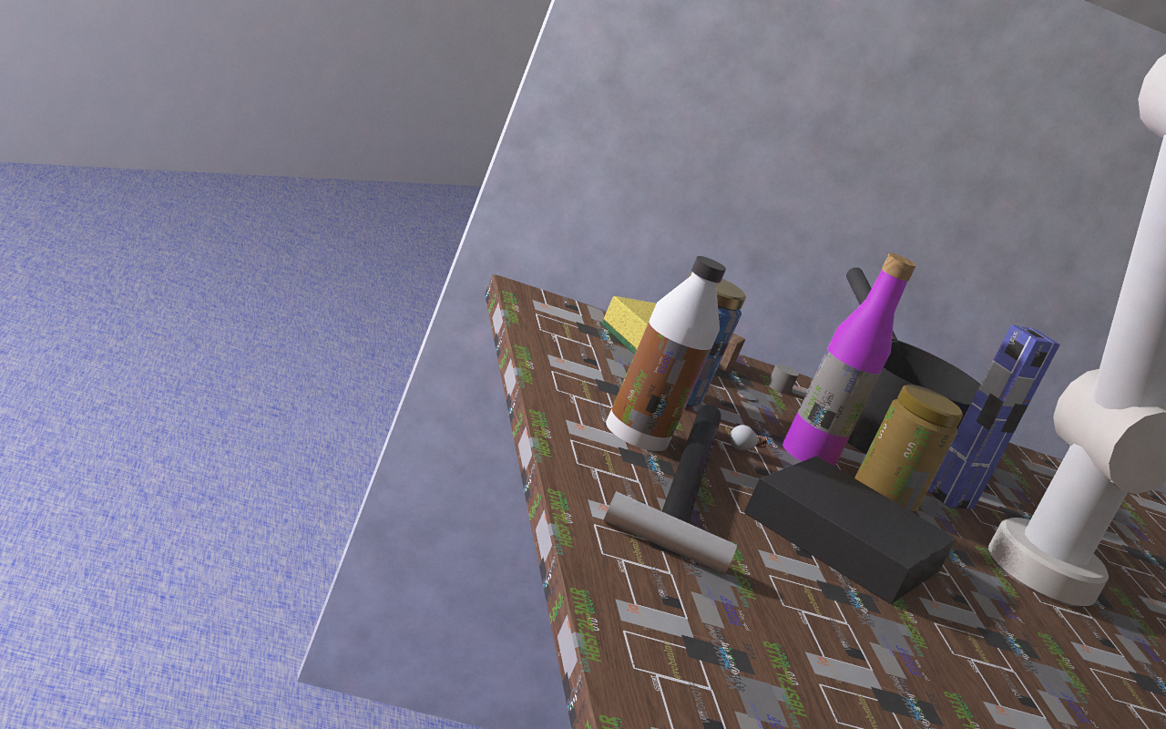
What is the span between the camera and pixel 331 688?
2.270 meters

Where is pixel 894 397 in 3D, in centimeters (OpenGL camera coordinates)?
(34.0, -3.6, -171.8)

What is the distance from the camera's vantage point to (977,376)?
2.206 metres

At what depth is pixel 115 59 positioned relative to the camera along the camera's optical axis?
3809 millimetres

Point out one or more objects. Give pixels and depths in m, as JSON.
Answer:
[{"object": "jar", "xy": [910, 446], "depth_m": 1.581}, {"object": "box", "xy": [850, 528], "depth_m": 1.411}]

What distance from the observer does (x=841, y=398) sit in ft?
5.297

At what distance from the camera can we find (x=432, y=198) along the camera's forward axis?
483.0cm

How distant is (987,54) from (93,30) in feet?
7.921

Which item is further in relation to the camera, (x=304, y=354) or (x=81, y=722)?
(x=304, y=354)

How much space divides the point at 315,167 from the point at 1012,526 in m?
3.258

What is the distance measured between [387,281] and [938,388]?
2317 mm

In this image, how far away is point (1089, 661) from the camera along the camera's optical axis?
144.5 cm

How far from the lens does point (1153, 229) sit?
1440 millimetres

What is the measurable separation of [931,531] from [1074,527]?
0.167 metres

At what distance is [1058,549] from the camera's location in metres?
1.554

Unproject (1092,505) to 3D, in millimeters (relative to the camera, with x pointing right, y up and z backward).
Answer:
(497, -137, -1537)

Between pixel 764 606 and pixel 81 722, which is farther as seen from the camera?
pixel 81 722

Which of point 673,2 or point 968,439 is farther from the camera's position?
point 673,2
